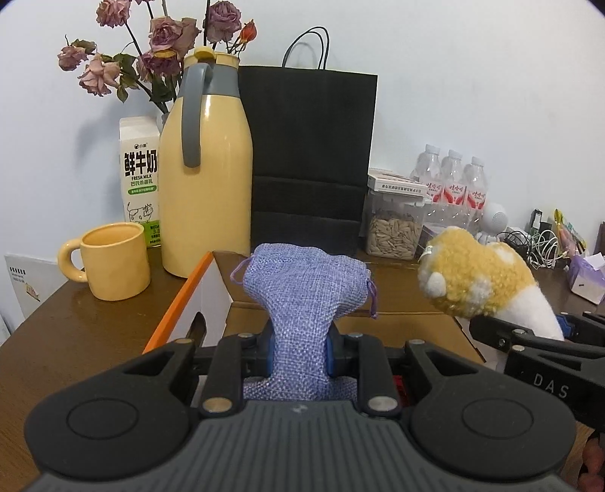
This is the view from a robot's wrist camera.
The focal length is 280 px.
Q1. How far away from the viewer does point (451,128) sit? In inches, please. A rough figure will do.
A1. About 21 in

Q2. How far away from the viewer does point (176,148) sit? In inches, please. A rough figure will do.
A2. About 12 in

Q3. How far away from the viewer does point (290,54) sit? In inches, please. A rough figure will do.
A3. About 19 in

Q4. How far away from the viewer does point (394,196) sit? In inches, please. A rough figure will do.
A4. About 18 in

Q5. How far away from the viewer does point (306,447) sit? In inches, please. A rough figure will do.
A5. About 2 in

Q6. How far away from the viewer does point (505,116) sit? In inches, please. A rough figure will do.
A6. About 20 in

